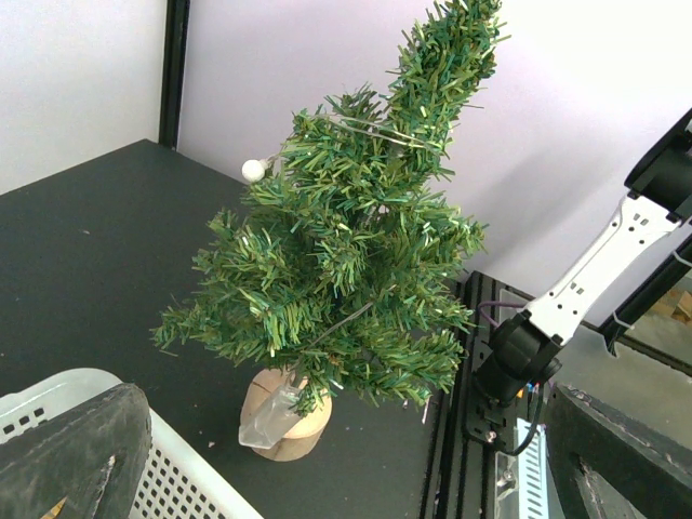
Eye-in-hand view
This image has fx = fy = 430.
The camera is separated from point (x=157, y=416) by 35 cm.
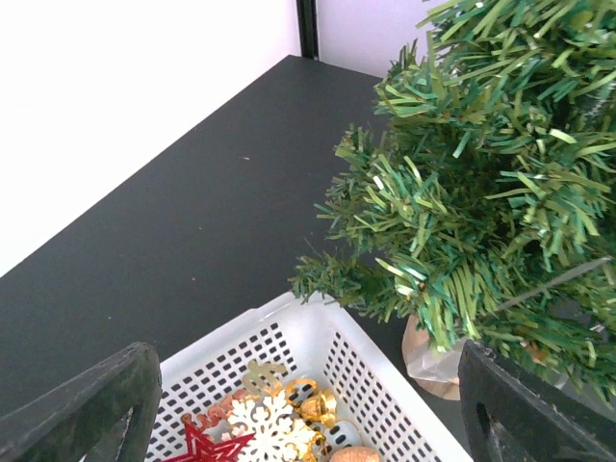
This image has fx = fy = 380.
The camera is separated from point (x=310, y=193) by 55 cm.
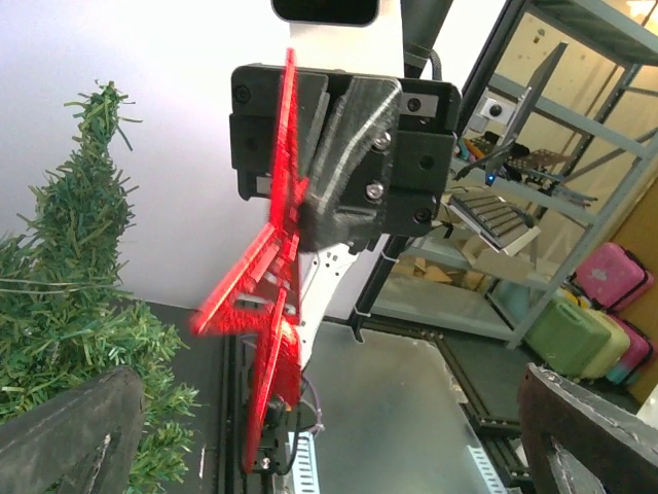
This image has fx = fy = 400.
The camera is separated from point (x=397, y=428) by 77 cm.
